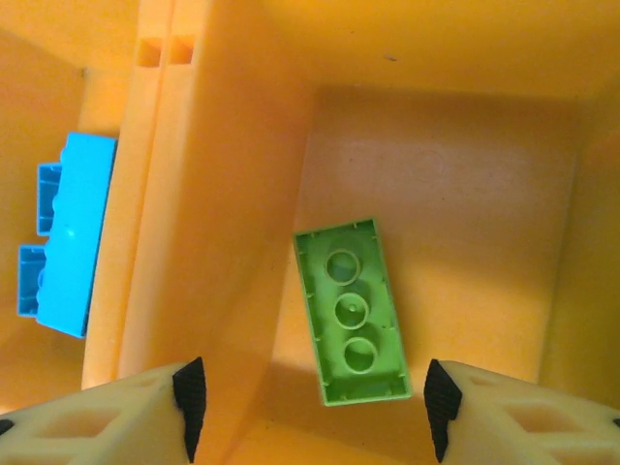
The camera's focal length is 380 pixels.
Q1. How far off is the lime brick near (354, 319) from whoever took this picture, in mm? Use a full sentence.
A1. The range from the camera to the lime brick near (354, 319) is 137 mm.

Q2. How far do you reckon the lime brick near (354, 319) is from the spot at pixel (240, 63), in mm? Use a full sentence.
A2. The distance of the lime brick near (354, 319) from the spot at pixel (240, 63) is about 92 mm.

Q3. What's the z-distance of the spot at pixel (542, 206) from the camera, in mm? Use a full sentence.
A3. Seen from the camera, the spot at pixel (542, 206) lies at a depth of 136 mm.

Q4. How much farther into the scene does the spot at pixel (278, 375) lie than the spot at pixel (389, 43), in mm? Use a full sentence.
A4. How much farther the spot at pixel (278, 375) is than the spot at pixel (389, 43) from the camera: 32 mm.

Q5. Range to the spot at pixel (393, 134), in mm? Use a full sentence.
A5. The depth of the spot at pixel (393, 134) is 151 mm.

